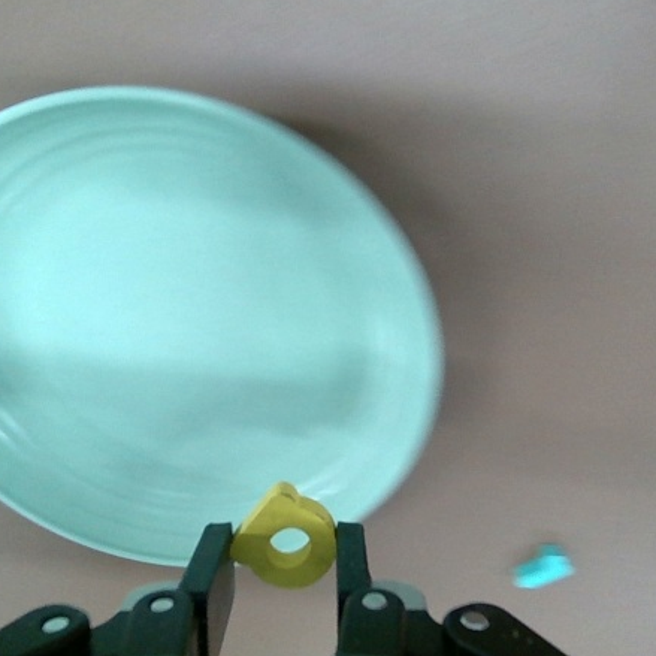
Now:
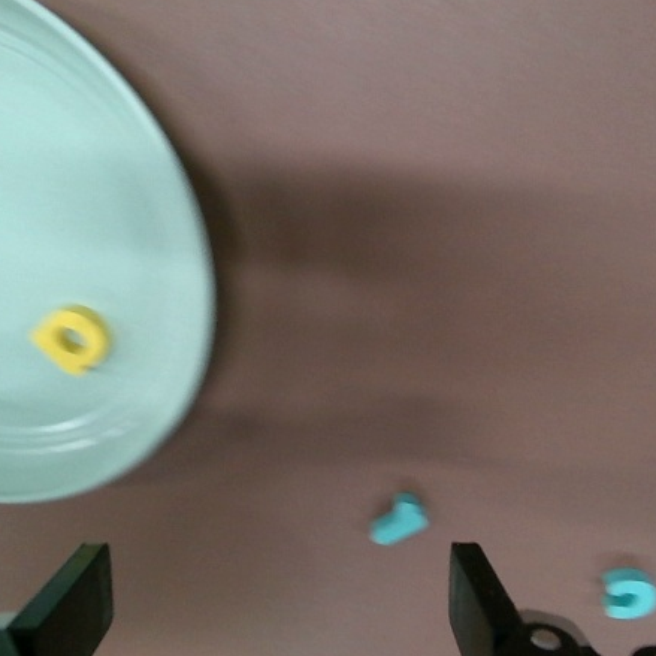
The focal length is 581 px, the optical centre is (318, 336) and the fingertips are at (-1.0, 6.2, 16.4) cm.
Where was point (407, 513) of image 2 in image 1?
[551, 562]
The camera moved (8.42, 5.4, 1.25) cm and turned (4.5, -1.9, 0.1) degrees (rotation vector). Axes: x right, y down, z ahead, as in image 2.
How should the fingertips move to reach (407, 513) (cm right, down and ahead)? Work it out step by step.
Match in image 1: (551, 562)
Lens distortion: small
Without the rotation = (551, 562) rotated by (-4.5, 1.9, -0.1) degrees = (583, 620)
Disparity in x = 583 - 407 = 176 px
Pixels from centre = 583 - 318 = 265 px
Depth = (focal length * move right - pixels from centre * move ahead) / disparity = (581 * 8.42 - 265 * 1.25) / 176 = (4892.02 - 331.25) / 176 = 4560.77 / 176 = 25.9 cm
Right of the camera = (x - centre x) * depth / focal length = (407 - 318) * 25.9 / 581 = 4.0 cm
Down from the camera = (y - centre y) * depth / focal length = (513 - 336) * 25.9 / 581 = 7.9 cm
Offset = (right, down, depth) - fingertips = (4.0, 7.9, 25.9) - (-1.0, 6.2, 16.4) = (5.0, 1.7, 9.5) cm
Would closing now pinch that exact spot? no
